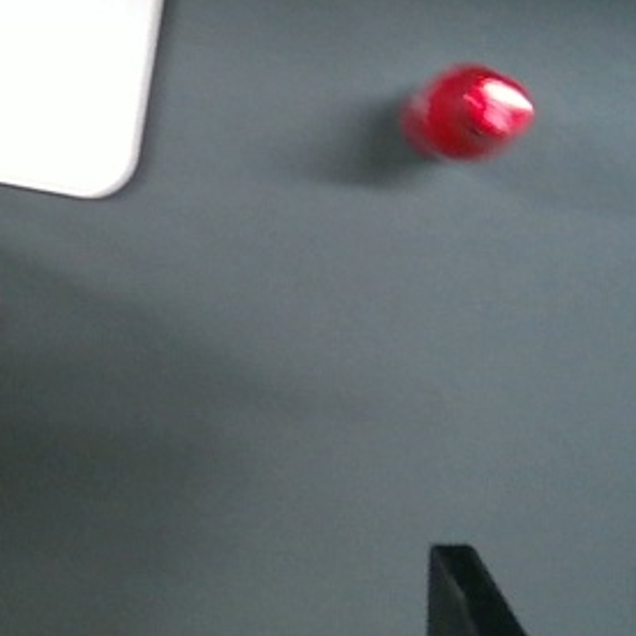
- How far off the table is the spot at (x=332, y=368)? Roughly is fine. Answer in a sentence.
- Its height is 0 cm.
